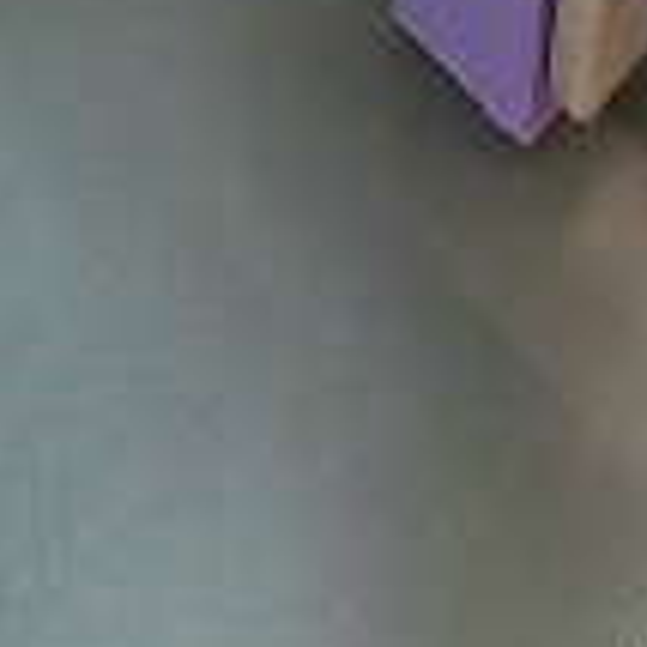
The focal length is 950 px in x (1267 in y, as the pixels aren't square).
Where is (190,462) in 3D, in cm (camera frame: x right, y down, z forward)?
(-1.7, 1.4, 13.4)

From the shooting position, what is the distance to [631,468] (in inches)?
4.98

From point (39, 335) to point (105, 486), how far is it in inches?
0.84

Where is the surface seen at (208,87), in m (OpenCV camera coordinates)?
(-0.019, -0.029, 0.158)

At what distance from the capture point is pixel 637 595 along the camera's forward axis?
12.1 cm

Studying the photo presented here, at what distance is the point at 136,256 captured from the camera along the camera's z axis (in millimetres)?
147

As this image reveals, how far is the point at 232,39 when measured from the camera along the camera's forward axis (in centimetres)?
16.1

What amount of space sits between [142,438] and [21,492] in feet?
0.053

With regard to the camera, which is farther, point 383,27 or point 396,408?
point 383,27

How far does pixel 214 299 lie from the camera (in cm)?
14.3

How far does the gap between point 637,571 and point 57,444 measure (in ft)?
0.258

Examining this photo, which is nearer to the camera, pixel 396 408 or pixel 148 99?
pixel 396 408

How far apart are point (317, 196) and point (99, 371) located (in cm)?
3.7

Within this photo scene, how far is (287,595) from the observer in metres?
0.126

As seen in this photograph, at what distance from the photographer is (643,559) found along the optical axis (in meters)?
0.122

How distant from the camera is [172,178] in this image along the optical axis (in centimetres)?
15.2

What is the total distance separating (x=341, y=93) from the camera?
155 millimetres

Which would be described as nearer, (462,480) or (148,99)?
(462,480)

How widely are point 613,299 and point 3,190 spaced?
9.5 cm

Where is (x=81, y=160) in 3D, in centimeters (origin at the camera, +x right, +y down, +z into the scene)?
(-3.8, -2.0, 15.5)

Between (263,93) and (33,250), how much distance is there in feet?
0.129
